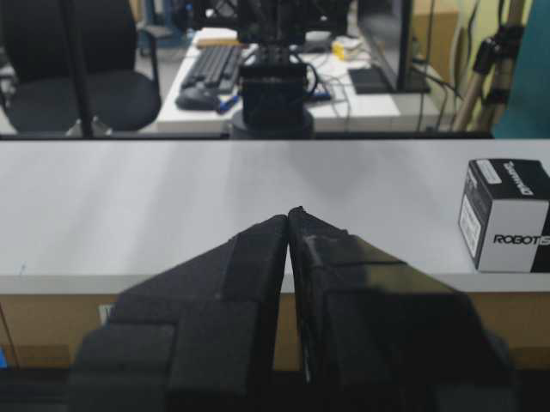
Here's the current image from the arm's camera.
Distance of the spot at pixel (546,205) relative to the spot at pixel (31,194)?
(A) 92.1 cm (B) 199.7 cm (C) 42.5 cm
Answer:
C
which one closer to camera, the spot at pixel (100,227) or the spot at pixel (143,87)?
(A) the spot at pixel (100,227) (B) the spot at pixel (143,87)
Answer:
A
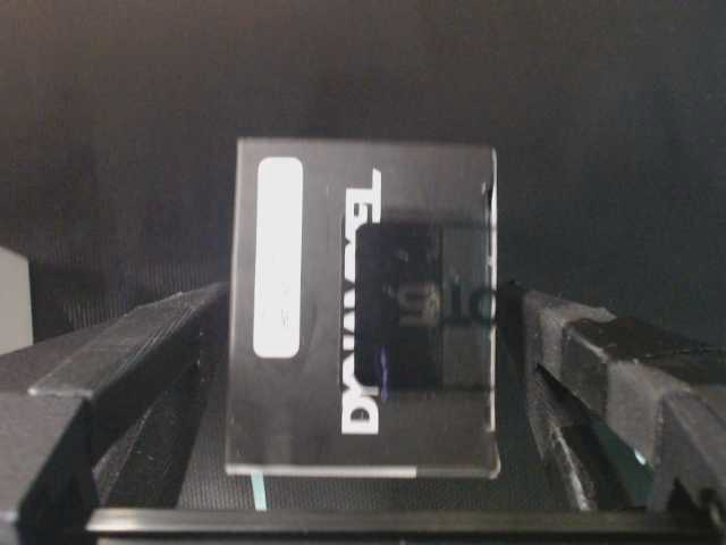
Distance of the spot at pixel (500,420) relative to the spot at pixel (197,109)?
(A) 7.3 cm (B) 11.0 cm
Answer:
B
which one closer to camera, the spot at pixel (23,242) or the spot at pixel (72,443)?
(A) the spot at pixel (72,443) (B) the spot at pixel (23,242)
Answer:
A
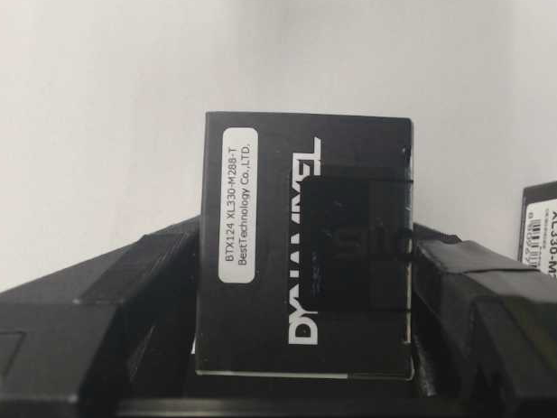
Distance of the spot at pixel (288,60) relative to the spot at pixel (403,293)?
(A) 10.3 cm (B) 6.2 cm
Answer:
A
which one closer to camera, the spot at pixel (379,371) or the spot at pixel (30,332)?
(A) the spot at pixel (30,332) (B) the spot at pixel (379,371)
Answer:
A
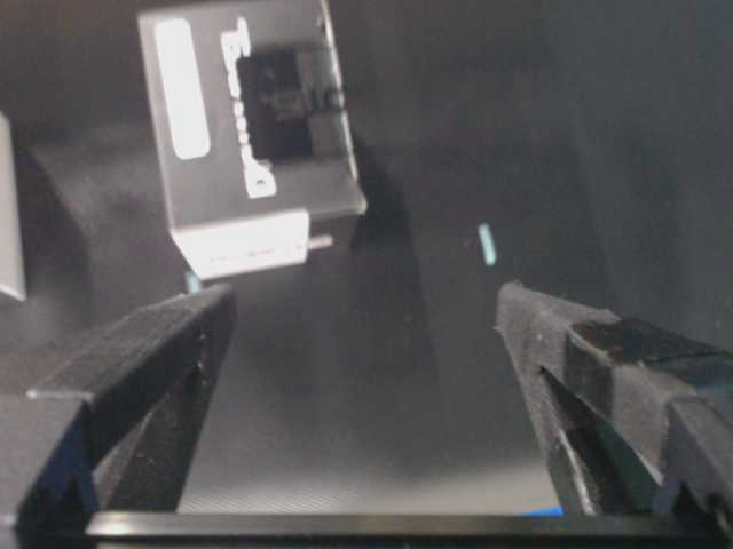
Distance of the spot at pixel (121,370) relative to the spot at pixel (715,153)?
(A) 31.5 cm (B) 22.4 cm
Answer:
B
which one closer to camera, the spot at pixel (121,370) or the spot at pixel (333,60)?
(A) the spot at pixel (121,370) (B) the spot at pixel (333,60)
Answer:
A
